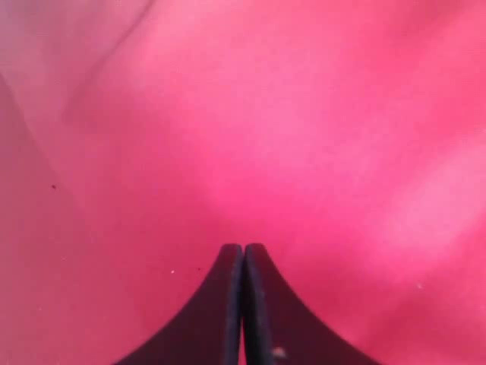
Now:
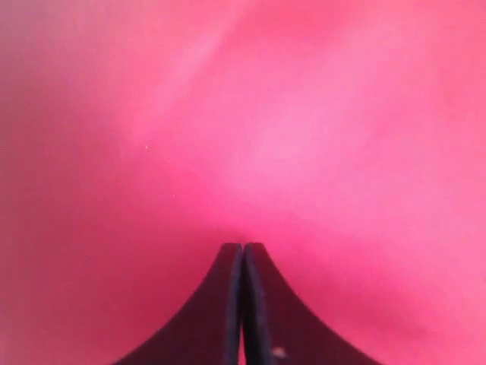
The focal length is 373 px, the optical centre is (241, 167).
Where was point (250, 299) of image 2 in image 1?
on the gripper
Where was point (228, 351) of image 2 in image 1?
on the gripper
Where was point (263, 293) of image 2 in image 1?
on the gripper
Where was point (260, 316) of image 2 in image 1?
on the gripper
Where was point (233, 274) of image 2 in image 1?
on the gripper
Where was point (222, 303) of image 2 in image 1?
on the gripper
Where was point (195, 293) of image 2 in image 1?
on the gripper
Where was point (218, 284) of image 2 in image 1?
on the gripper
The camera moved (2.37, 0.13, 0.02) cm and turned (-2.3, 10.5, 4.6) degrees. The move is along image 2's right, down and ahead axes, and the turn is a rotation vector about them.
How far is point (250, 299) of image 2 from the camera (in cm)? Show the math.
In image 1: it moves with the camera, so can't triangulate
Estimated depth ≈ 9.4 cm
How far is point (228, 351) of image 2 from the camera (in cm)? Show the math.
In image 1: it moves with the camera, so can't triangulate
Estimated depth ≈ 6.4 cm
